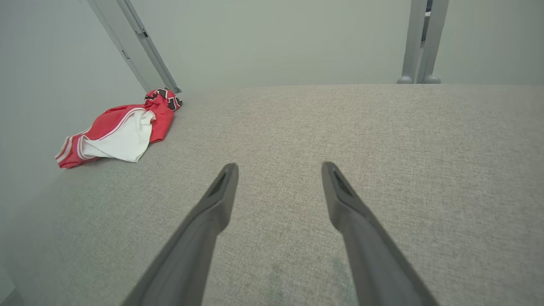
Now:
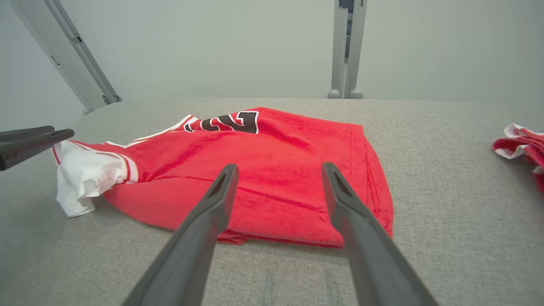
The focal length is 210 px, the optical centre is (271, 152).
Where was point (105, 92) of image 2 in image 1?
[167, 84]
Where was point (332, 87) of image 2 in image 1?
[403, 74]
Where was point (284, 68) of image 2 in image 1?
[347, 55]
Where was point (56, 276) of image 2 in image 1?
[133, 260]
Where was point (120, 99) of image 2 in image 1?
[179, 91]
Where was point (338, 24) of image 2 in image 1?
[416, 2]
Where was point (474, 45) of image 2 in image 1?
out of view
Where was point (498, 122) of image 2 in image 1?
out of view
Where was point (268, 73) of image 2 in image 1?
[328, 61]
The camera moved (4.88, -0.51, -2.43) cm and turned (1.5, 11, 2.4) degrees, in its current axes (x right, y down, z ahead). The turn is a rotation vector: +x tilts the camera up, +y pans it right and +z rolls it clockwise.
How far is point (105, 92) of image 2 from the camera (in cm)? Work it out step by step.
Same point in image 1: (167, 84)
Lens distortion: too large to triangulate
Depth by eye ≈ 95.7 cm
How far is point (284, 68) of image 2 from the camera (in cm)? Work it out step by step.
Same point in image 1: (347, 55)
Lens distortion: small
With the camera's turn undone = (347, 55) rotated by (-1.5, -11, -2.4) degrees = (300, 64)
Parallax in x = 300 - 284 = 16 px
Pixels from centre = 300 - 271 = 29 px
Depth = (focal length * move right - pixels from centre * move ahead) / parallax = (210 * 4.88 - 29 * (-2.43)) / 16 = (1024.8 - (-70.47)) / 16 = 1095.27 / 16 = 68.5 cm
